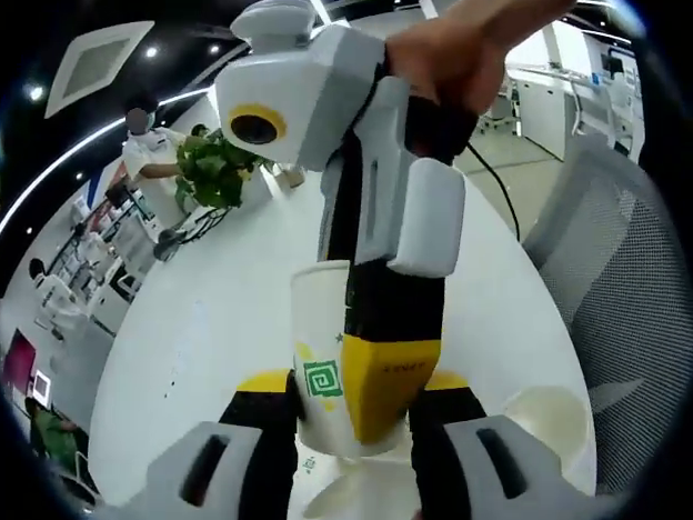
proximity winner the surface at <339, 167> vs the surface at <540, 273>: the surface at <339, 167>
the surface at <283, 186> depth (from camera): 70.9 centimetres
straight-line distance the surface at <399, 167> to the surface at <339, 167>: 5.5 centimetres
